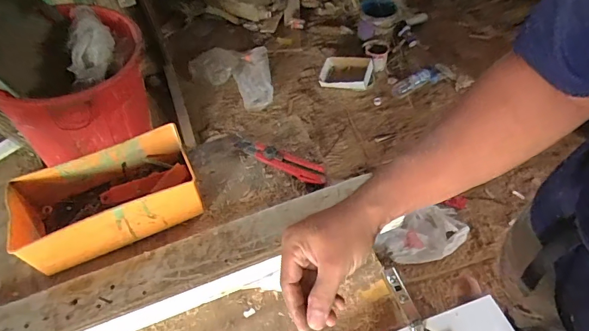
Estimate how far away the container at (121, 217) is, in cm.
58.4
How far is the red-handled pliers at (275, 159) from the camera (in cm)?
65.4
